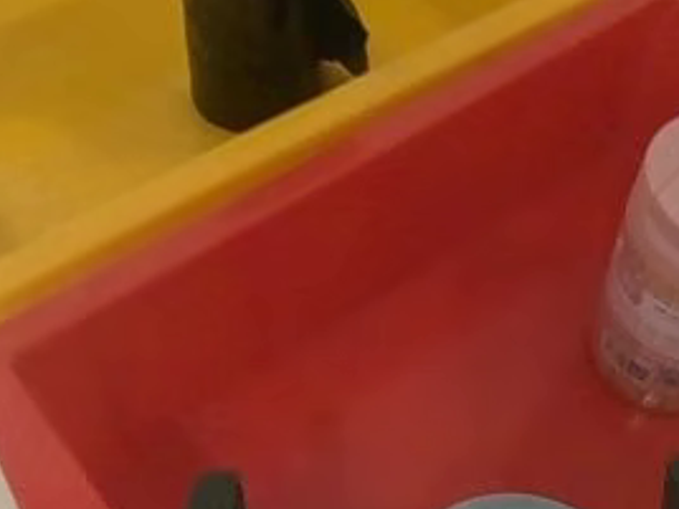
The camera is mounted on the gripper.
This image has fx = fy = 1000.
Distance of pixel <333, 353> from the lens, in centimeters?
29.7 centimeters
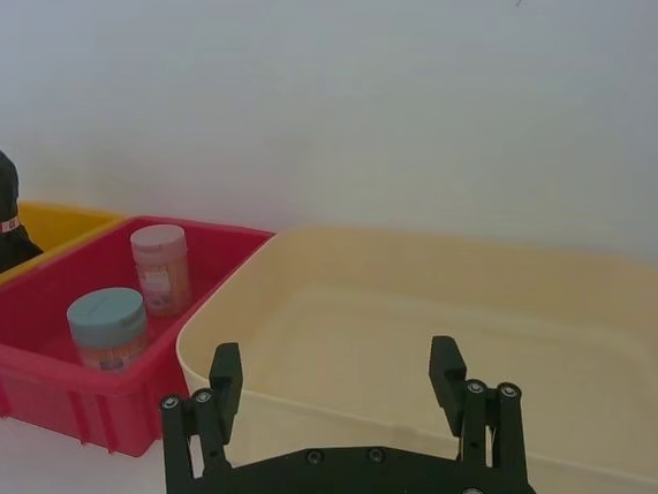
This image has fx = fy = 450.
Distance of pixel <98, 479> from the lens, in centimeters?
27.9 centimeters
